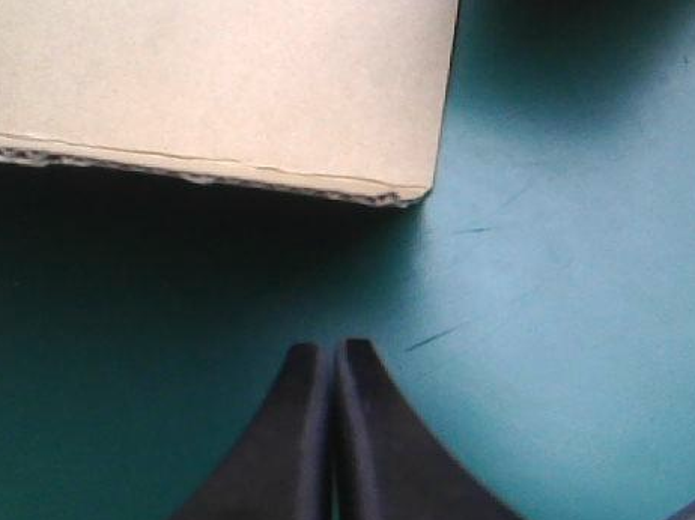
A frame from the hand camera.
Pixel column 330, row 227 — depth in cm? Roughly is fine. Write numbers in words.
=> twenty-two centimetres
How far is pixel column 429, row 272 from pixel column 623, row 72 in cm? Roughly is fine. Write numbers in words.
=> eight centimetres
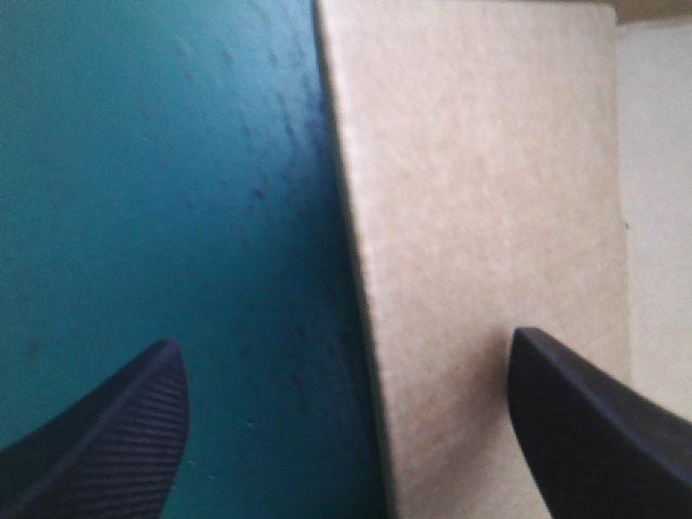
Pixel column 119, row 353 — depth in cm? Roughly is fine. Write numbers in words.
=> twenty-one centimetres
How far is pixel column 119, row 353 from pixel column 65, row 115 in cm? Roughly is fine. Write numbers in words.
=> nine centimetres
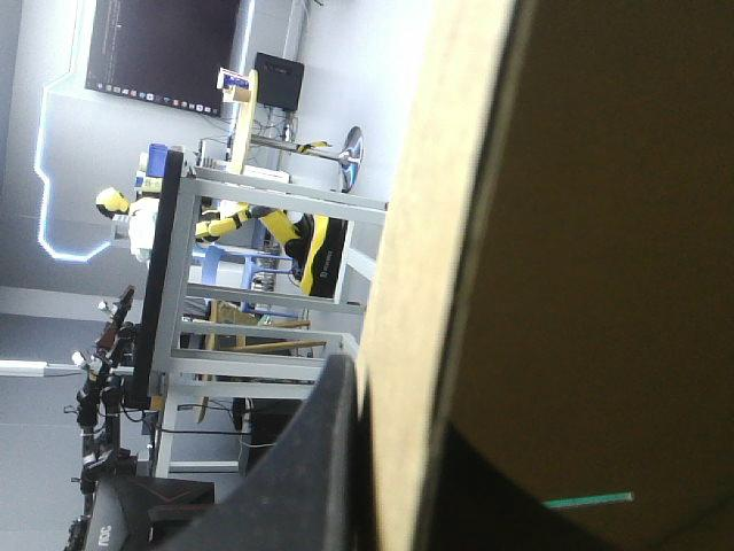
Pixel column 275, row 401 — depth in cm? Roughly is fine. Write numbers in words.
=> two hundred twenty centimetres
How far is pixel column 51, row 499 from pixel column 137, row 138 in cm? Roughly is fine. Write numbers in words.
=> three hundred forty-eight centimetres
